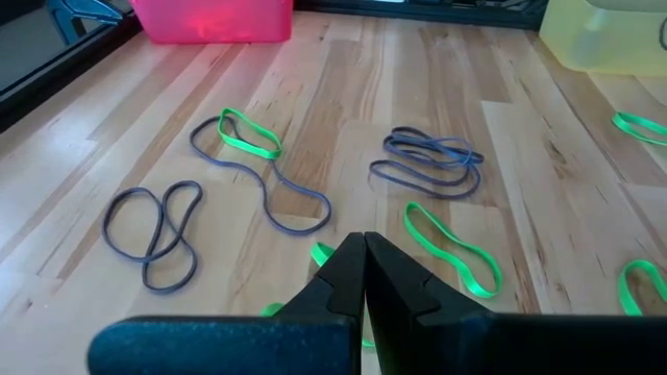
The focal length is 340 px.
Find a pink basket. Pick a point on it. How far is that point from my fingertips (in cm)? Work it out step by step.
Where the fingertips would meet: at (367, 249), depth ≈ 11.0 cm
Pink basket: at (179, 21), depth ≈ 37.7 cm
Forward = object depth - fingertip depth = 37.7 - 11.0 = 26.7 cm
Right of the fingertips ≈ -18.6 cm
Down from the fingertips ≈ -21.0 cm
Straight-line distance = √(forward² + right² + down²) = √(26.7² + (-18.6)² + (-21.0)²) = 38.7 cm
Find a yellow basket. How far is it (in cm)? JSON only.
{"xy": [600, 35], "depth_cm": 34.7}
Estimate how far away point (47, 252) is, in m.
0.20
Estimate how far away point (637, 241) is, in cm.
22.0
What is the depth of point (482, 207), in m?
0.24
